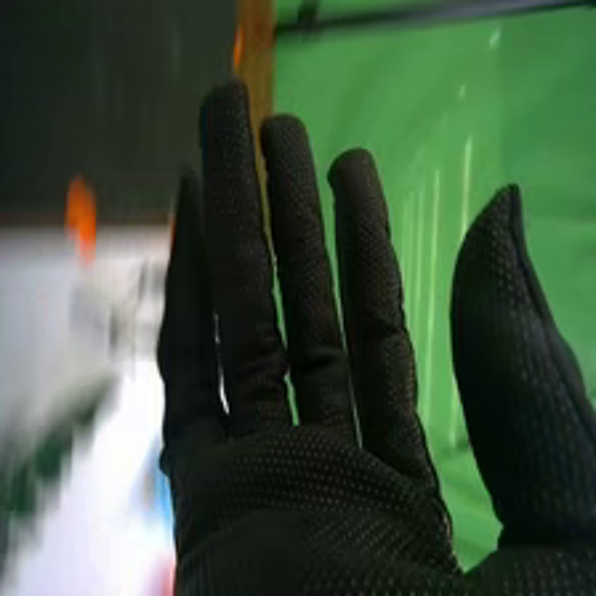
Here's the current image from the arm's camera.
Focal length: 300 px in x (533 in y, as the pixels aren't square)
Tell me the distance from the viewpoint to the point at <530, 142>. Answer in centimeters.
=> 109.1 centimeters
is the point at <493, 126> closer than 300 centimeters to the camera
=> yes
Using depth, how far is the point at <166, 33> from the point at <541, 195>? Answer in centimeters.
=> 136.0 centimeters
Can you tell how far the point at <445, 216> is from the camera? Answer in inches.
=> 46.5 inches
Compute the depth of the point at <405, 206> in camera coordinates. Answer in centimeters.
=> 119.1 centimeters
